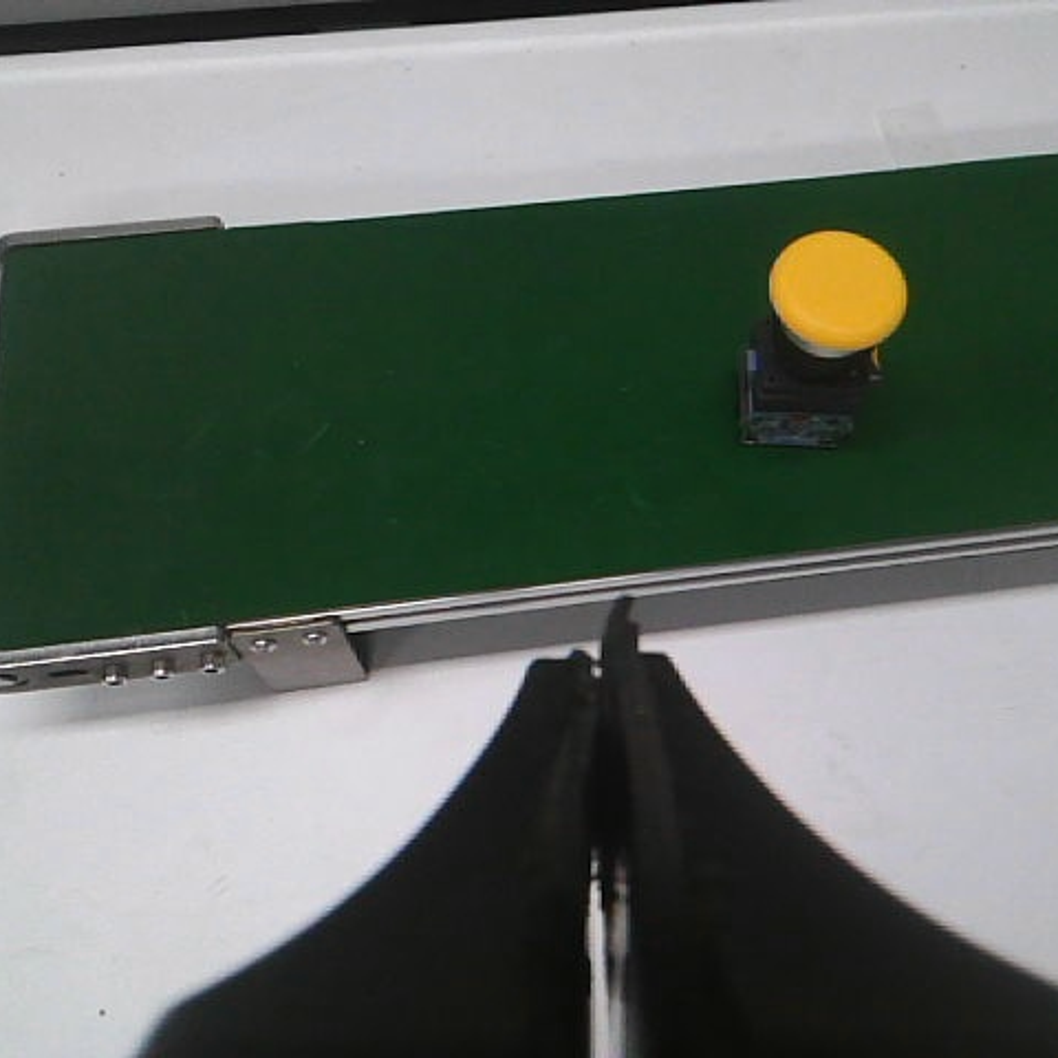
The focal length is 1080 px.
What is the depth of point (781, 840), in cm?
7.7
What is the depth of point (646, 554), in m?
0.344
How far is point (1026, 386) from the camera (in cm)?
37.5
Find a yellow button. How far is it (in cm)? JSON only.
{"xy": [838, 287], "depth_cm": 30.6}
